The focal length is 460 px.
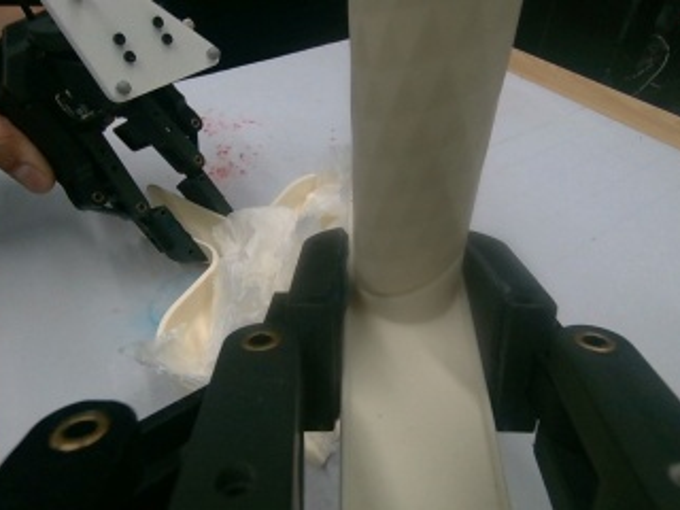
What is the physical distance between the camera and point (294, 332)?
0.241 feet

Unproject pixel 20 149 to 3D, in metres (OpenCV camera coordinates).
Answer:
(-0.152, -0.050, 0.226)

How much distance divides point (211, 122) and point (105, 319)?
222mm

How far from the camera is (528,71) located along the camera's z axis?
514 mm

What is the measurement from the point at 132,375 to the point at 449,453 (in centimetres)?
20.9

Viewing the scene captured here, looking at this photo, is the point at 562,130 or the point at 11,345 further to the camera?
the point at 562,130

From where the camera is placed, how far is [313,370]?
0.078m

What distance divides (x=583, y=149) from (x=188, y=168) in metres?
0.307

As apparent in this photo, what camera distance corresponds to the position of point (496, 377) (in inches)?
3.13

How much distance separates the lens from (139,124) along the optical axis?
0.264 m

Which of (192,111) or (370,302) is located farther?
(192,111)

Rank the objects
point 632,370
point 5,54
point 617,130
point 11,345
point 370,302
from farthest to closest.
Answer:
point 617,130 > point 11,345 > point 5,54 > point 370,302 > point 632,370

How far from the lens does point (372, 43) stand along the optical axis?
0.060 meters

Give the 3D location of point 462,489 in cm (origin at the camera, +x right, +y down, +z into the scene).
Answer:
(1.8, 3.4, 6.6)

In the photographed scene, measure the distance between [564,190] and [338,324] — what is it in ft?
1.008

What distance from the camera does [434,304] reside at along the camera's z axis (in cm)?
8.9

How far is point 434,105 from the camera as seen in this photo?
0.207ft
